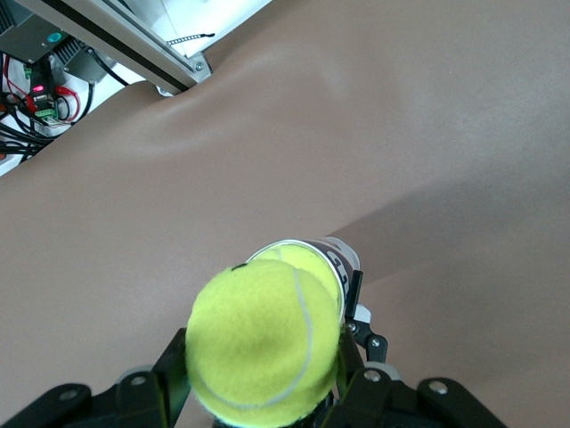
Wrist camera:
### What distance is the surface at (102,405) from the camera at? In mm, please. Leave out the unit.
106

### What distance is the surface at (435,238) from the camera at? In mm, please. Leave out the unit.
404

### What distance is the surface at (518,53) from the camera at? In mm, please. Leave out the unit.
383

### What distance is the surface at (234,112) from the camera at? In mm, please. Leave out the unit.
453

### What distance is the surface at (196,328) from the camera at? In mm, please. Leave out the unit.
133

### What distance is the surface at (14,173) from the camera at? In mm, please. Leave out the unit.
536

